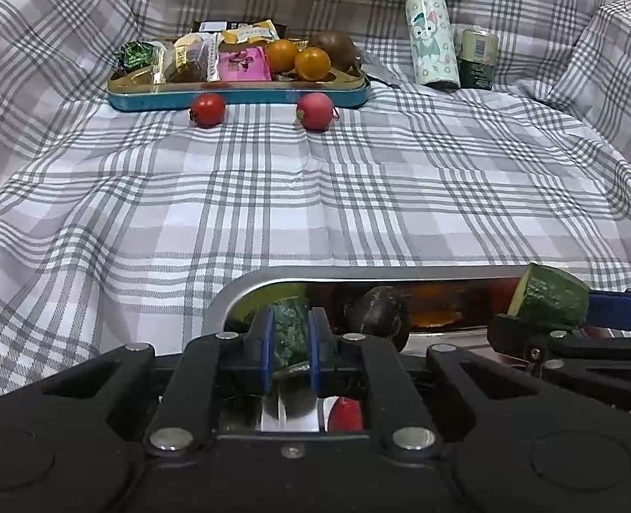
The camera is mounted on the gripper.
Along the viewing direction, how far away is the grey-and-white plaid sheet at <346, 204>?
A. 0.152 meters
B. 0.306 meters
B
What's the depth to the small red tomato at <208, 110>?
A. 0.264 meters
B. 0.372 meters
B
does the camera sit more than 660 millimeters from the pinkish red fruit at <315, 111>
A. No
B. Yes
A
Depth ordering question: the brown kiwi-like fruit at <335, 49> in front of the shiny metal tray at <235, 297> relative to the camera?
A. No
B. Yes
A
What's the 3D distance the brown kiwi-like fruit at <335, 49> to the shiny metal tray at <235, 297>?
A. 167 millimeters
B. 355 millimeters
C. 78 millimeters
B
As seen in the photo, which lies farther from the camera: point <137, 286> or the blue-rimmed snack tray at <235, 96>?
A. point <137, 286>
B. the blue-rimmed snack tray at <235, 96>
B
